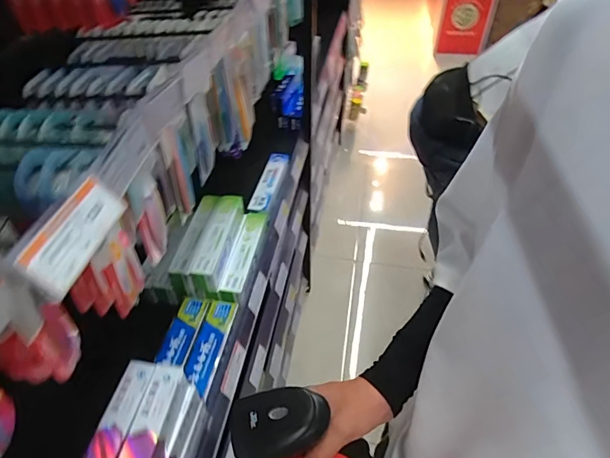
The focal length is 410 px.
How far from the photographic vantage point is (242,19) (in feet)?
2.212

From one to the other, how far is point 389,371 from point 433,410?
6.3 centimetres

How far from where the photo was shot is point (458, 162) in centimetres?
121.2

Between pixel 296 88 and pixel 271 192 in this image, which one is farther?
pixel 296 88

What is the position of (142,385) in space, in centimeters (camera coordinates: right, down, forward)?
(-22.1, 21.2, 55.0)

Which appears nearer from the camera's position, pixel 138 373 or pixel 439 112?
pixel 138 373

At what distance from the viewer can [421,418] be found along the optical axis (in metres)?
0.410

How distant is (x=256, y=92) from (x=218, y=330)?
54.9 cm

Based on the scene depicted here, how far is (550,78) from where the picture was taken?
281 millimetres

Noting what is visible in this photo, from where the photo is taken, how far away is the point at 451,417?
0.361 meters

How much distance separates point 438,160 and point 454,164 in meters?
0.044

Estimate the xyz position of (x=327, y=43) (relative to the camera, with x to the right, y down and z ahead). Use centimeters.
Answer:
(9.5, -80.9, 181.8)

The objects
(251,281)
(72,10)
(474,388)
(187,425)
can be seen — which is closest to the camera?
(474,388)

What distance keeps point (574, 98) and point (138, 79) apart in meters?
0.474

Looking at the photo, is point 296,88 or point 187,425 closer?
point 187,425

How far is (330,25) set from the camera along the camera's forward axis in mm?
1864

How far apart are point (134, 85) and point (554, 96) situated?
466 millimetres

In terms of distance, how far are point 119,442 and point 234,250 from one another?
42.5cm

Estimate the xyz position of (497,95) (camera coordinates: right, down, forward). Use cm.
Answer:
(48.2, -33.5, 108.0)

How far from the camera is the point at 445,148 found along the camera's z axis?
1.228m

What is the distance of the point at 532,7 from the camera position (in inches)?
90.00

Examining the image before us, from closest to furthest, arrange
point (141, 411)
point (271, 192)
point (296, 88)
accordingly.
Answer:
point (141, 411)
point (271, 192)
point (296, 88)

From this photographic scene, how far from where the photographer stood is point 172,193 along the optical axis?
634mm
